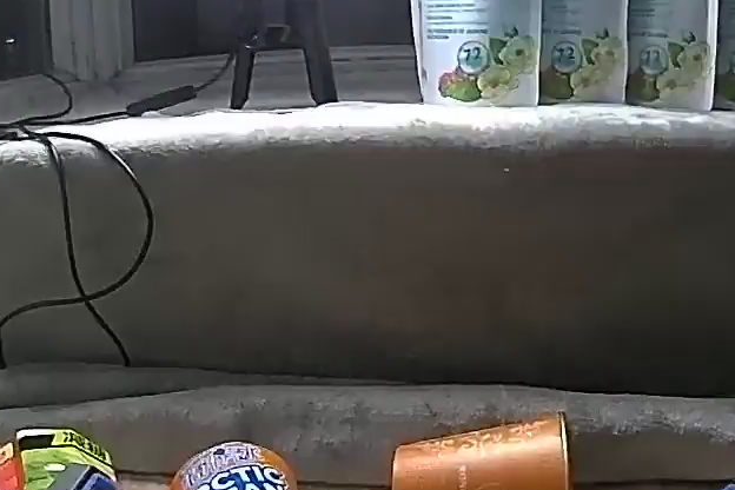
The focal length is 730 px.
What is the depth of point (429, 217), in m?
0.40
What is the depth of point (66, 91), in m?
1.05
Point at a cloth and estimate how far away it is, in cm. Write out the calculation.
Location: (153, 418)
Edge pixels: (347, 384), (347, 483)
Size in the image = 483 - 384 = 99 px
Real size ≈ 5.7 cm
Distance = focal length · real size / size in the image = 730 · 5.7 / 99 = 42.0 cm
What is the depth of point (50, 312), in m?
0.43
